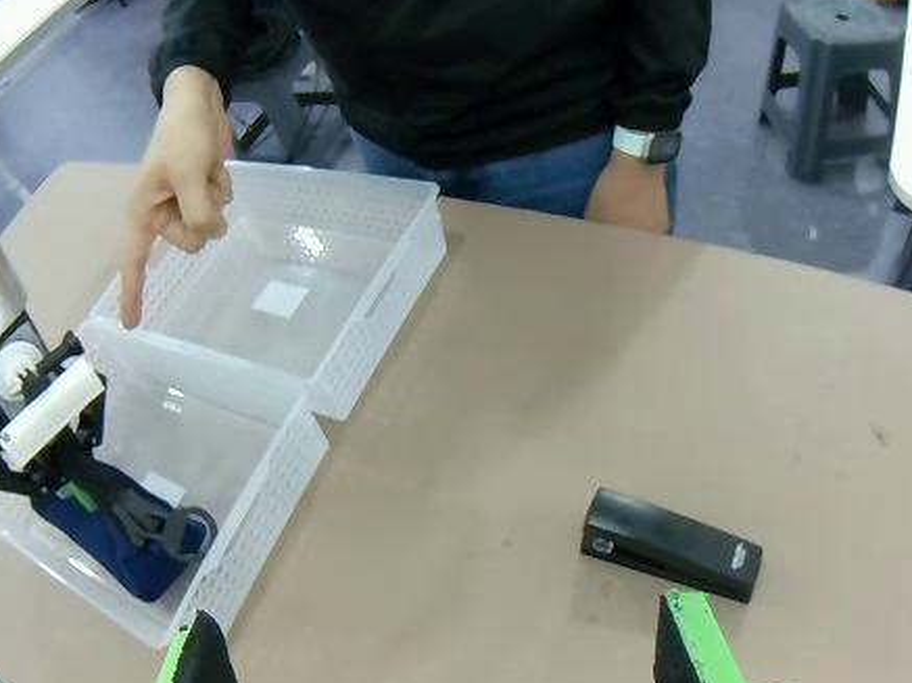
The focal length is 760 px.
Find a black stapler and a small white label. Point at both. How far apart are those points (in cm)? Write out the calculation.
Black stapler: at (631, 531), depth ≈ 45.7 cm
Small white label: at (278, 299), depth ≈ 68.1 cm
Offset across the image ≈ 34.9 cm
Depth offset = 68.1 − 45.7 = 22.4 cm
Total distance = √(offset across the image² + depth offset²) = √(34.9² + 22.4²) = 41.5 cm
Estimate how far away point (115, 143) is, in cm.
248.1
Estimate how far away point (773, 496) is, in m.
0.502
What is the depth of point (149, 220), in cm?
46.2
